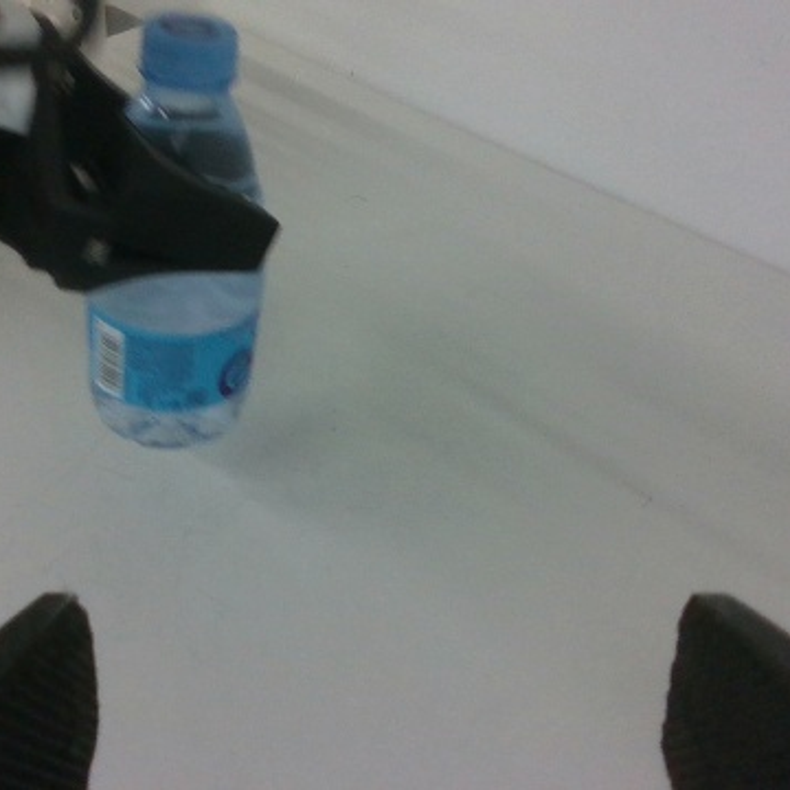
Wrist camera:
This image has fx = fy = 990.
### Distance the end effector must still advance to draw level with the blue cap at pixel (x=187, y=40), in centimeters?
22.0 centimeters in the pointing direction.

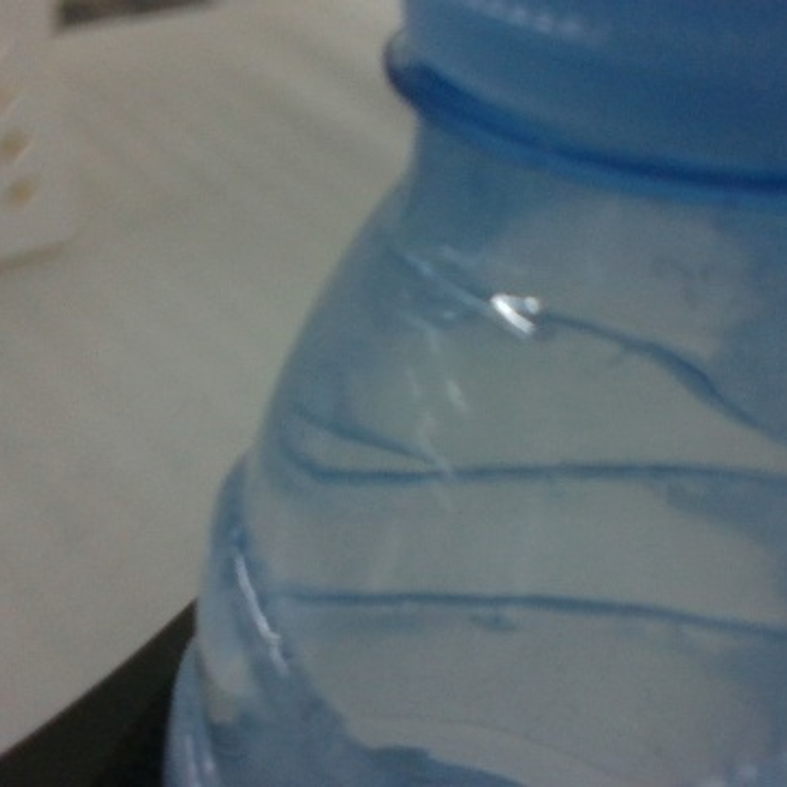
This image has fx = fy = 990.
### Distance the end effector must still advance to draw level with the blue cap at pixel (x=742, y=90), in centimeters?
28.6 centimeters in the pointing direction.

